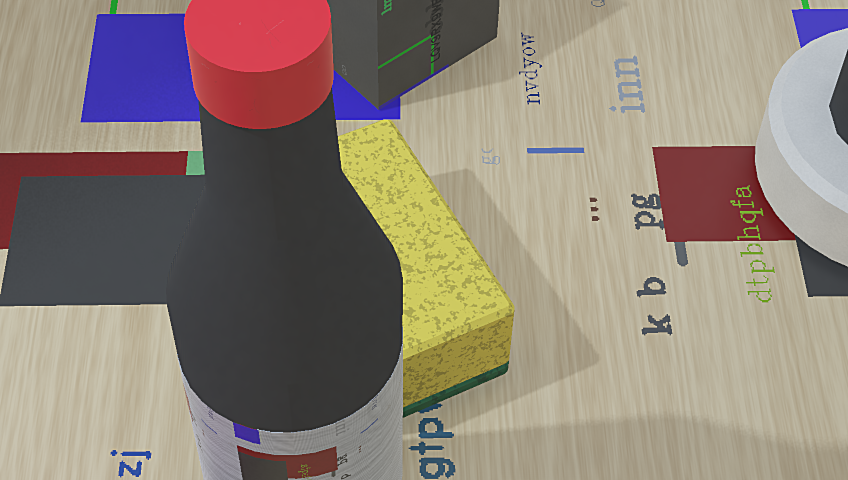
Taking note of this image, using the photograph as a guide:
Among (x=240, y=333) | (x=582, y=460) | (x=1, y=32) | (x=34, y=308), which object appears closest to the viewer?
(x=240, y=333)

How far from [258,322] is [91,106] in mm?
276

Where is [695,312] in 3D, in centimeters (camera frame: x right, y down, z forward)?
(9.8, 2.6, 54.8)

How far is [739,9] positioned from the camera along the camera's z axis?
0.643m

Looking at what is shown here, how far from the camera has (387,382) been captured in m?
0.393

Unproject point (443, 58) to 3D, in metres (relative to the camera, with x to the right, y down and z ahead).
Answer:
(0.008, -0.074, 0.613)

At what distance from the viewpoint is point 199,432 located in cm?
41.0

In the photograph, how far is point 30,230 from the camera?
0.567 metres

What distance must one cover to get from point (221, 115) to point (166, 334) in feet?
0.781

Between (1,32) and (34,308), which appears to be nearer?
(34,308)

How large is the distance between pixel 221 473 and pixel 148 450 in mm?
102

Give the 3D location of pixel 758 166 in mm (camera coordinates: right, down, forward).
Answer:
(128, -28, 581)

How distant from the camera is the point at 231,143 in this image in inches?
12.62

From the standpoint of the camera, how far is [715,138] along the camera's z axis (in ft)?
1.965

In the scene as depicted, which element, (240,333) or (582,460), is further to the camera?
(582,460)

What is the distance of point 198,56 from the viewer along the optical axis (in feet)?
0.999

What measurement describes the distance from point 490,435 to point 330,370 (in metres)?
0.160

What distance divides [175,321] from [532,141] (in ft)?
0.830

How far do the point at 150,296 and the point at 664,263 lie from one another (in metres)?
0.189

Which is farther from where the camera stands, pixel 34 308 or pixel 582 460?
pixel 34 308

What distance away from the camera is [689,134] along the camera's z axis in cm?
60.0

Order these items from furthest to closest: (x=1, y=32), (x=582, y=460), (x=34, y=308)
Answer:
(x=1, y=32), (x=34, y=308), (x=582, y=460)

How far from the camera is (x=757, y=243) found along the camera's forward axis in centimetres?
56.7
